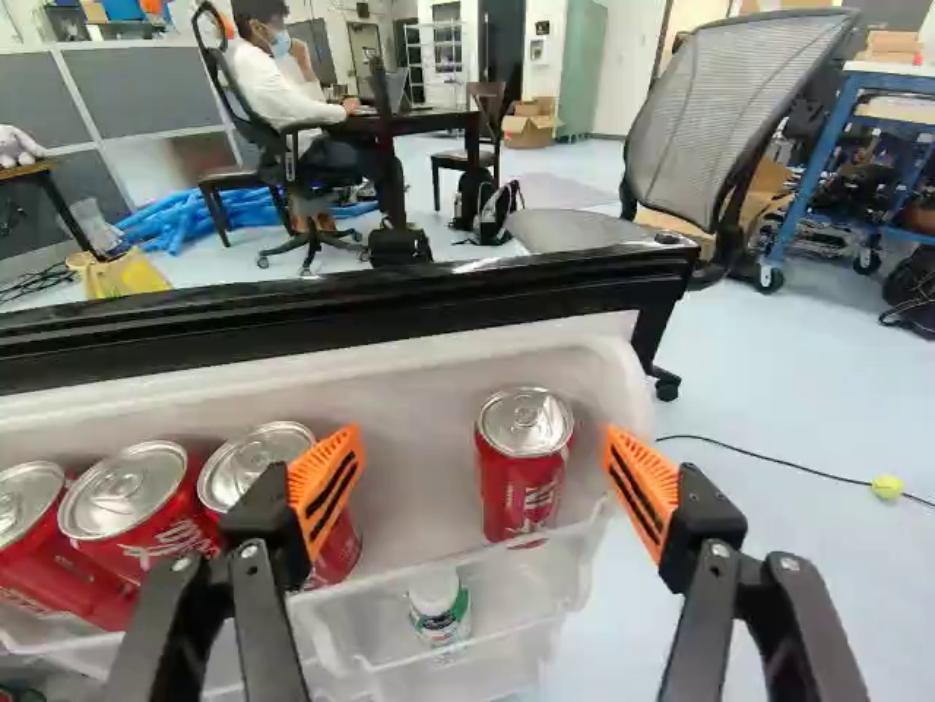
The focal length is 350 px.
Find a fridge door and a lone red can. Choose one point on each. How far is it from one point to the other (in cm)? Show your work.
Fridge door: at (424, 391), depth ≈ 20.3 cm
Lone red can: at (522, 481), depth ≈ 18.7 cm
Difference across the image ≈ 7.3 cm
Depth difference = 20.3 - 18.7 = 1.6 cm
Total distance = √(difference across the image² + depth difference²) = √(7.3² + 1.6²) = 7.5 cm
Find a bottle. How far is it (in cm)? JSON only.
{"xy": [439, 610], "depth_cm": 27.8}
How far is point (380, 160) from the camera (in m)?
1.86
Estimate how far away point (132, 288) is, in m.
1.55
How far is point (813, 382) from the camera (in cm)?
131.5
